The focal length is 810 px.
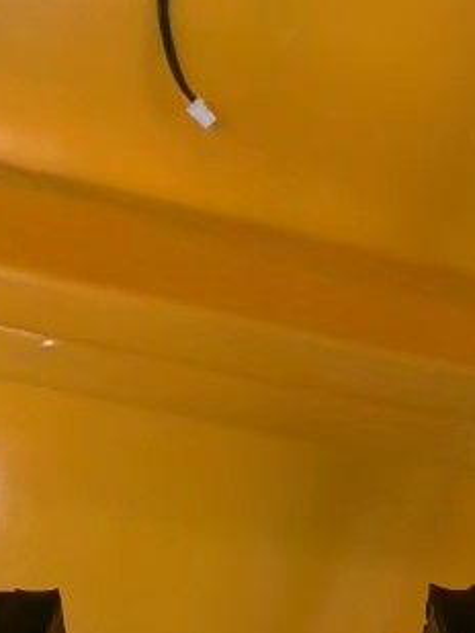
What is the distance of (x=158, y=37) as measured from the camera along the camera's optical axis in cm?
22.9

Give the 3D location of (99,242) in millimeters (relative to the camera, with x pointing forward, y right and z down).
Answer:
(216, -37, -20)

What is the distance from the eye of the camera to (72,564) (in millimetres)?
304

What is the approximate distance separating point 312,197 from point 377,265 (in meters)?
0.031

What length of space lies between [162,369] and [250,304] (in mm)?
28

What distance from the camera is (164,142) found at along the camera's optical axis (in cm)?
24.2

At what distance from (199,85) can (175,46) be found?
1.4 cm

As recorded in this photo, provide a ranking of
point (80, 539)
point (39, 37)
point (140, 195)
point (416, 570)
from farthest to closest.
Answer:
point (416, 570) → point (80, 539) → point (140, 195) → point (39, 37)

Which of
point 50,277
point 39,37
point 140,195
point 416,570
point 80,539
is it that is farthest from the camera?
point 416,570

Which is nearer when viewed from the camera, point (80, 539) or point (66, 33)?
point (66, 33)

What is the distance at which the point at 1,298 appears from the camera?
0.192m

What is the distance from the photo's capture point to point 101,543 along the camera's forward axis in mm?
301

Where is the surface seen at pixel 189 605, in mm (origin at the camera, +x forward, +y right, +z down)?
(317, -18, 108)

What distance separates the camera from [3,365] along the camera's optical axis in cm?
19.9

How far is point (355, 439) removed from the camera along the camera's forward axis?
21.6 centimetres

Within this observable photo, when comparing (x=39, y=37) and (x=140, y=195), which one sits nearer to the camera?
(x=39, y=37)

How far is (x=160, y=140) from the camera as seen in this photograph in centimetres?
24.2

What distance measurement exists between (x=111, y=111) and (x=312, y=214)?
7.0cm

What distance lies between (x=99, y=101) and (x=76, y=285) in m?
0.071

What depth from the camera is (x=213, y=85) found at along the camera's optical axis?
236 mm

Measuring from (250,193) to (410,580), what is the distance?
0.557ft

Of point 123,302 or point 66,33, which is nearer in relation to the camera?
point 123,302

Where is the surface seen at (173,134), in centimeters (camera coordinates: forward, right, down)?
(24.2, -2.0, -5.6)
